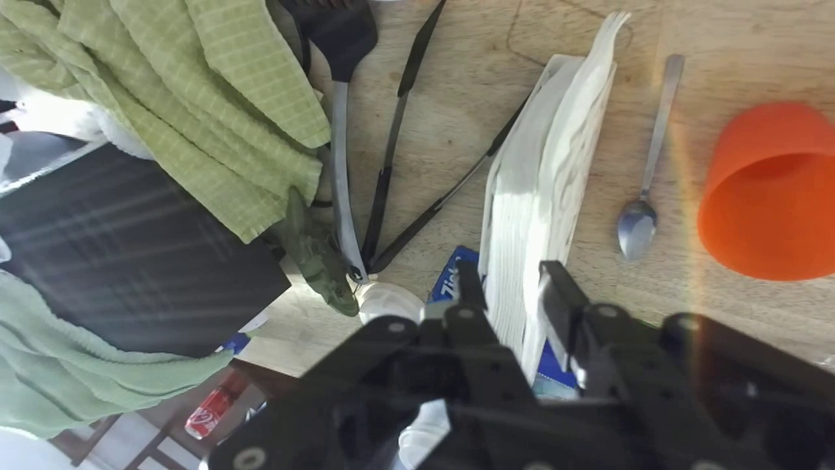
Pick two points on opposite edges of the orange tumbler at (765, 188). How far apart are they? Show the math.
Actual size ≈ 10.3 cm
Opposite edges: (765, 103), (765, 279)
Apparent size = 279 - 103 = 176 px
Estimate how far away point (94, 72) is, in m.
0.362
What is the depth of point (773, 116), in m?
0.262
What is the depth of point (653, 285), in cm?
39.2
